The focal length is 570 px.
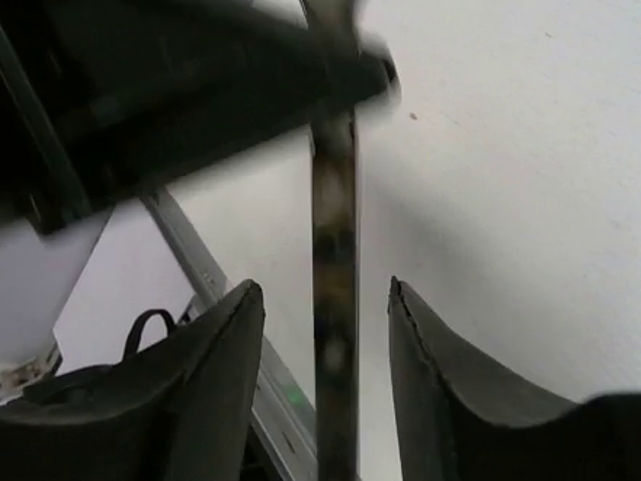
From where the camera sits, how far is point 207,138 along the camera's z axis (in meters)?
0.145

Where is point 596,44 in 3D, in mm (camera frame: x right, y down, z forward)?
(157, -111, 312)

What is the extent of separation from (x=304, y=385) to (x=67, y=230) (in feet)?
0.978

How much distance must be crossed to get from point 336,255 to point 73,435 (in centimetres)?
10.7

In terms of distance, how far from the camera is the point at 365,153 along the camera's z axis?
419 millimetres

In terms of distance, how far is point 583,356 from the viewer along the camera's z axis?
11.50 inches

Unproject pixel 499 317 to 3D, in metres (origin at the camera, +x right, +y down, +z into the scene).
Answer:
(0.104, 0.045, 0.328)

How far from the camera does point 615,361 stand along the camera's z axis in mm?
281

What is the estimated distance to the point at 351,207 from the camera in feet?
0.494

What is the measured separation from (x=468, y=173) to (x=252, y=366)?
10.28 inches

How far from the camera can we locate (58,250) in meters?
0.662

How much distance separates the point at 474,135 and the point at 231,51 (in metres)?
0.252

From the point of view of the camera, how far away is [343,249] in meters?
0.152

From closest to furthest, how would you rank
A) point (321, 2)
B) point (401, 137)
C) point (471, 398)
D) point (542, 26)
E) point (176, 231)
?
point (471, 398)
point (321, 2)
point (542, 26)
point (401, 137)
point (176, 231)

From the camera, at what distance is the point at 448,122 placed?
373mm

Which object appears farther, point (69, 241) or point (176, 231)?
point (69, 241)

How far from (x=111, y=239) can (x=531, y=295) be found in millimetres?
491

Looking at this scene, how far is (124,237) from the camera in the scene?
24.96 inches

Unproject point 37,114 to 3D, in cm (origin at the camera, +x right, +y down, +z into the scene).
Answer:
(-6.8, -3.1, 14.0)

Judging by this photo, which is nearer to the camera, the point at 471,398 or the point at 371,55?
the point at 471,398

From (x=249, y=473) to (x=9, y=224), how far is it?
350 millimetres

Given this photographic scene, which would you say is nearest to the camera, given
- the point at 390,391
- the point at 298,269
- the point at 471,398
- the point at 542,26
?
the point at 471,398

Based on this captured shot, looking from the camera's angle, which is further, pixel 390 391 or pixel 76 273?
pixel 76 273
